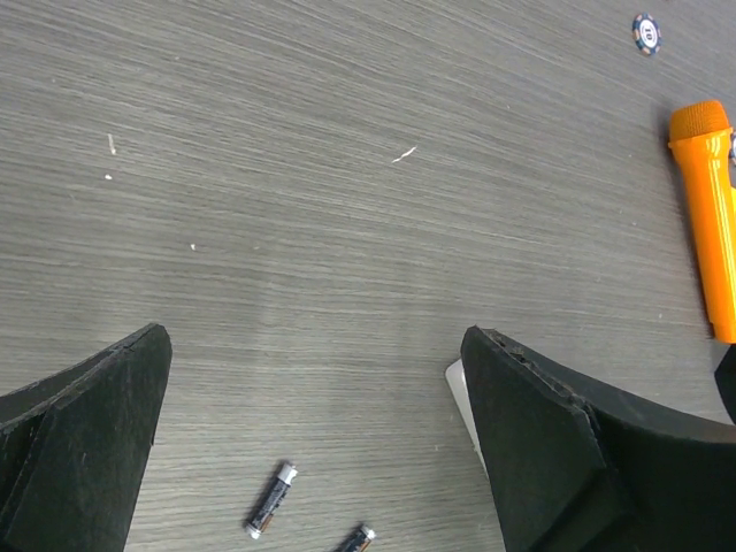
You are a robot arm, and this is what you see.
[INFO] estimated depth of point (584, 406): 9 centimetres.
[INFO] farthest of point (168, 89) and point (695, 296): Point (695, 296).
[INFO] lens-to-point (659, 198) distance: 50 centimetres.
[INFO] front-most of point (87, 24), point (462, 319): Point (87, 24).
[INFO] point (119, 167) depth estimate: 25 centimetres.
